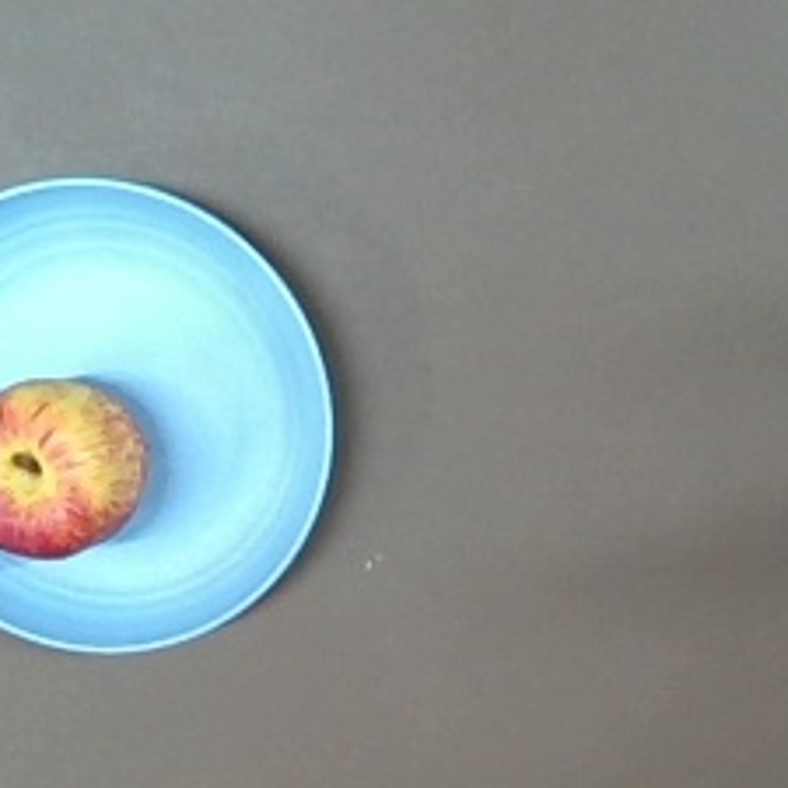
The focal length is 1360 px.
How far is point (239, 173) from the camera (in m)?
0.565
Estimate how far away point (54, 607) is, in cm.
59.6
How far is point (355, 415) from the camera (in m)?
0.589
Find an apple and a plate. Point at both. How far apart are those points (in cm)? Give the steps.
Apple: pixel (50, 460), depth ≈ 52.9 cm
Plate: pixel (103, 281), depth ≈ 57.0 cm
Offset in the image plane ≈ 7.9 cm
Depth offset = 57.0 - 52.9 = 4.1 cm
Distance = √(offset in the image plane² + depth offset²) = √(7.9² + 4.1²) = 8.9 cm
